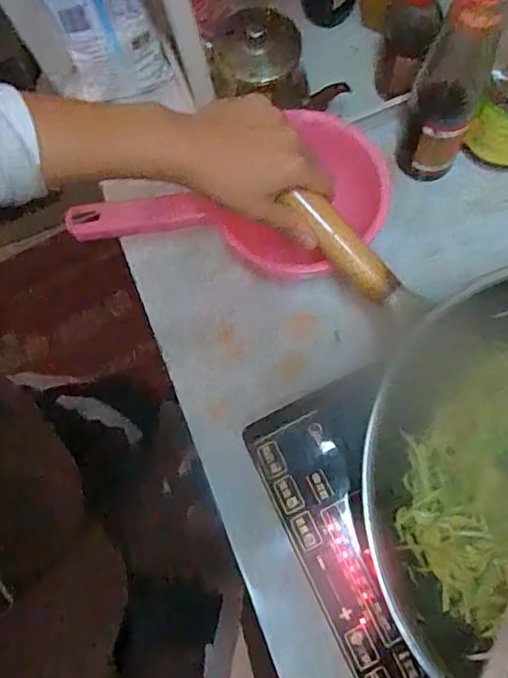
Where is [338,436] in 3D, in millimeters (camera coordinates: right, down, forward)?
(70, 80, 449)

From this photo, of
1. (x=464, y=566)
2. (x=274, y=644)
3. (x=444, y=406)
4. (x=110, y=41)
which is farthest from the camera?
(x=110, y=41)

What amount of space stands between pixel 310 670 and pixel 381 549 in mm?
147

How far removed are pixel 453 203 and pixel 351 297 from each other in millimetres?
155

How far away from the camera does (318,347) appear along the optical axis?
1.765 feet

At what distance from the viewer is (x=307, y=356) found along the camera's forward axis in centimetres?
53.9

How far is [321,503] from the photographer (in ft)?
1.454

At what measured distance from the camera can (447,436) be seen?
1.391 ft

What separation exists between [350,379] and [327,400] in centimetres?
2.6

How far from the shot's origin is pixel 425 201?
1.809 ft

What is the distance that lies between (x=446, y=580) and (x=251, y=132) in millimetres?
340

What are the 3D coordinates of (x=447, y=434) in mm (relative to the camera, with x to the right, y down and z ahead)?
(155, 76, 425)

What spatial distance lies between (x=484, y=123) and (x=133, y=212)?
0.326 metres

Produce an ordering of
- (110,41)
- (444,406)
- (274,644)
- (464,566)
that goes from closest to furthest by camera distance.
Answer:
(464,566) → (444,406) → (274,644) → (110,41)

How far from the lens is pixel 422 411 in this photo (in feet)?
1.402

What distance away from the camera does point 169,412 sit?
1.360 feet

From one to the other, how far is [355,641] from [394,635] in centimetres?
3.0

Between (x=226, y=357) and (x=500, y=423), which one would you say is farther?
(x=226, y=357)

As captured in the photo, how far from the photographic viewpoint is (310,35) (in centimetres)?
61.9

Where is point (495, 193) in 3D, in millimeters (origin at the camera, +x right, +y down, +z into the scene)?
(253, -152, 538)

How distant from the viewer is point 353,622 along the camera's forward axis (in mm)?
422

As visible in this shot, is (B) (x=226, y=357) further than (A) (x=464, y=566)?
Yes
